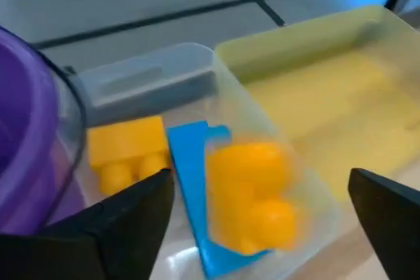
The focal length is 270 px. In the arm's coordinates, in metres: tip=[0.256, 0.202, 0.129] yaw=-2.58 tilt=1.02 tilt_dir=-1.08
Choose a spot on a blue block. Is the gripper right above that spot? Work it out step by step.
Blue block: at (193, 162)
Where the gripper would land: (246, 233)
Gap right in the image ~ -0.040 m
Gap up in the image ~ 0.066 m
Image right, in the arm's axes = (cos(yaw), sin(yaw)) = (cos(-2.58), sin(-2.58)) = (-0.846, -0.533)
Image up, in the arm's axes = (-sin(yaw), cos(yaw)) = (0.533, -0.846)
Move = gap right * image right + gap up * image up = -0.040 * (-0.846, -0.533) + 0.066 * (0.533, -0.846) = (0.069, -0.035) m
Target = tip + move = (0.256, 0.202) + (0.069, -0.035) = (0.325, 0.167) m
Distance to move = sqrt(0.069**2 + (-0.035)**2) = 0.077 m
Lined up (within 0.02 m)? 0.077 >= 0.02, so no
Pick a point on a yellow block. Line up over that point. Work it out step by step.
Yellow block: at (126, 149)
Where the gripper would land: (246, 233)
Gap right in the image ~ -0.095 m
Gap up in the image ~ 0.072 m
Image right, in the arm's axes = (cos(yaw), sin(yaw)) = (cos(-2.58), sin(-2.58)) = (-0.846, -0.533)
Image up, in the arm's axes = (-sin(yaw), cos(yaw)) = (0.533, -0.846)
Move = gap right * image right + gap up * image up = -0.095 * (-0.846, -0.533) + 0.072 * (0.533, -0.846) = (0.119, -0.010) m
Target = tip + move = (0.256, 0.202) + (0.119, -0.010) = (0.375, 0.192) m
Distance to move = sqrt(0.119**2 + (-0.010)**2) = 0.119 m
Lined up before the move (within 0.02 m)? 0.119 >= 0.02, so no
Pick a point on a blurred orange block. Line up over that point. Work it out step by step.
Blurred orange block: at (249, 196)
Where the gripper would land: (246, 233)
Gap right in the image ~ 0.001 m
Gap up in the image ~ 0.022 m
Image right, in the arm's axes = (cos(yaw), sin(yaw)) = (cos(-2.58), sin(-2.58)) = (-0.846, -0.533)
Image up, in the arm's axes = (-sin(yaw), cos(yaw)) = (0.533, -0.846)
Move = gap right * image right + gap up * image up = 0.001 * (-0.846, -0.533) + 0.022 * (0.533, -0.846) = (0.011, -0.019) m
Target = tip + move = (0.256, 0.202) + (0.011, -0.019) = (0.267, 0.183) m
Distance to move = sqrt(0.011**2 + (-0.019)**2) = 0.022 m
Lined up before the move (within 0.02 m)? 0.022 >= 0.02, so no
